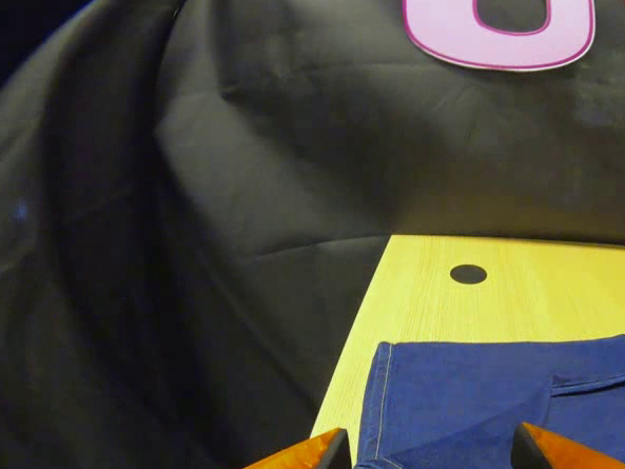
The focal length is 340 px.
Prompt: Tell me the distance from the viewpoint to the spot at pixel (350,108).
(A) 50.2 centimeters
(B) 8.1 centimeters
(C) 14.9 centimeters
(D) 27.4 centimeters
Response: A

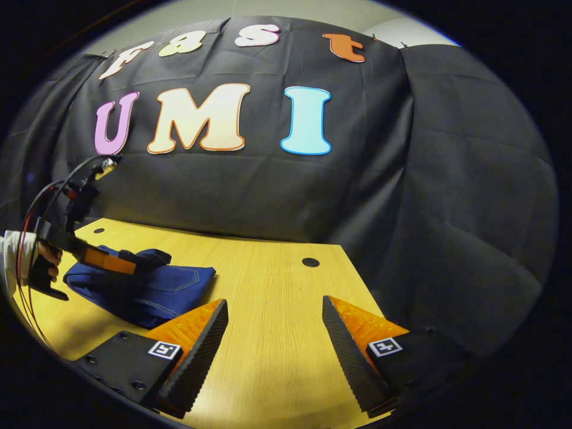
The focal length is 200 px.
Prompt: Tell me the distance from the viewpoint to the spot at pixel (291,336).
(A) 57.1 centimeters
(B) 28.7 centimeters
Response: B

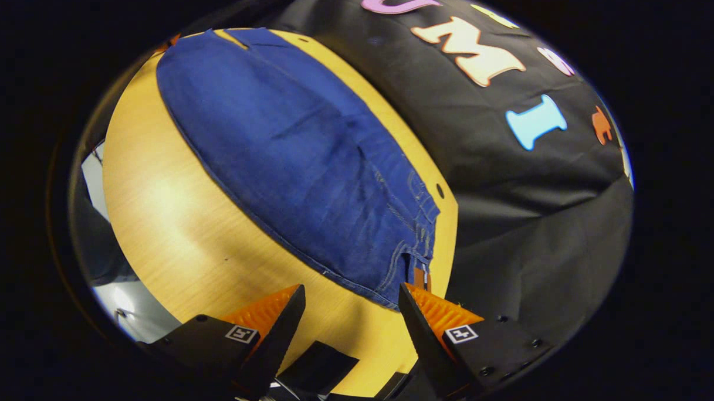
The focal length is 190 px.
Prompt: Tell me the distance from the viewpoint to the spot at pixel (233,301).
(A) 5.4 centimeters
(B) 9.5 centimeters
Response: B

